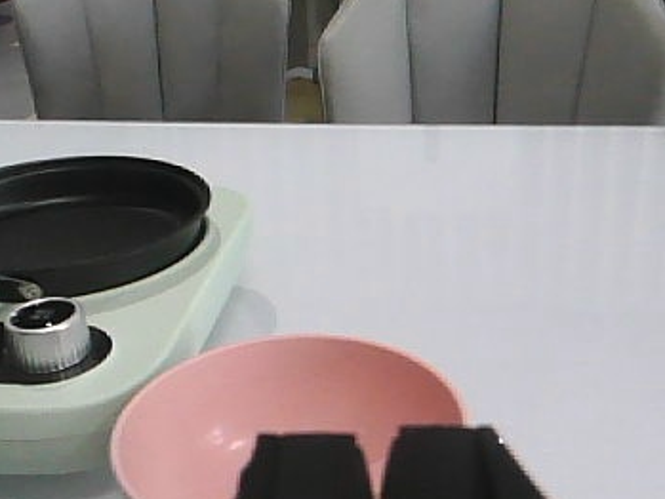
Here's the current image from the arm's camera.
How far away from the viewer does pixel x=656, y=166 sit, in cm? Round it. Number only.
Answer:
77
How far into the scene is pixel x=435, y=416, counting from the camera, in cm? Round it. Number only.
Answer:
37
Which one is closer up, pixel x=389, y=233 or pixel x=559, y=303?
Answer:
pixel x=559, y=303
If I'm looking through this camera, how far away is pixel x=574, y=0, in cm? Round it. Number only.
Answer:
126
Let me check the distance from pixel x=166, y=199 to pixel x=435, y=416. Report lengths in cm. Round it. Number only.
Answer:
26
